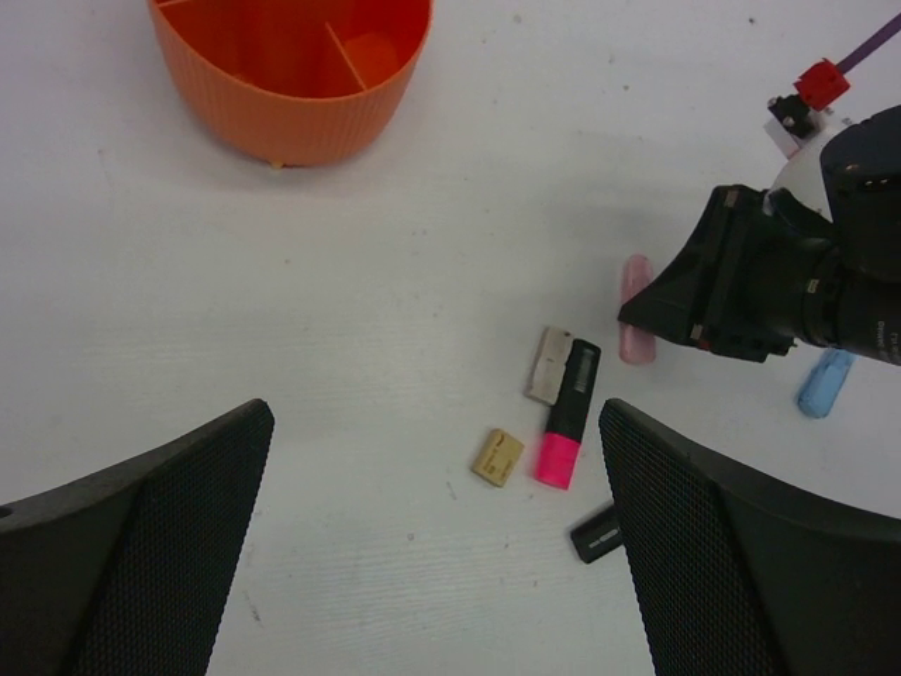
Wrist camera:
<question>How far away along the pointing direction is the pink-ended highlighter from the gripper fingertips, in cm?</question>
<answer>13.5</answer>
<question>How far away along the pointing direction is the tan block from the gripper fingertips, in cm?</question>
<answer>10.2</answer>
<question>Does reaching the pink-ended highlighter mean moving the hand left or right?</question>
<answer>right</answer>
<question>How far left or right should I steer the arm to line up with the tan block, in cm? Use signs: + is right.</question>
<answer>+3.3</answer>
